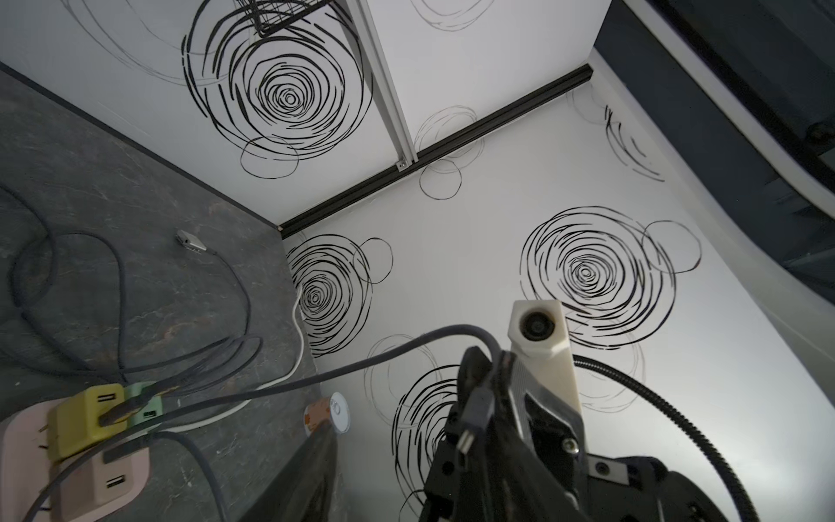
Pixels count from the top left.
To move the yellow adapter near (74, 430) toward the frame edge it is already nearest, should the wrist yaw right or left? -> right
With the camera's leftward direction counted as positive, is the sideways correction the gripper needs to line up with the yellow adapter negative or positive? -> positive
For the plug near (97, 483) to be kept by the crop, which half of the frame should be trimmed off, left or right? -> right
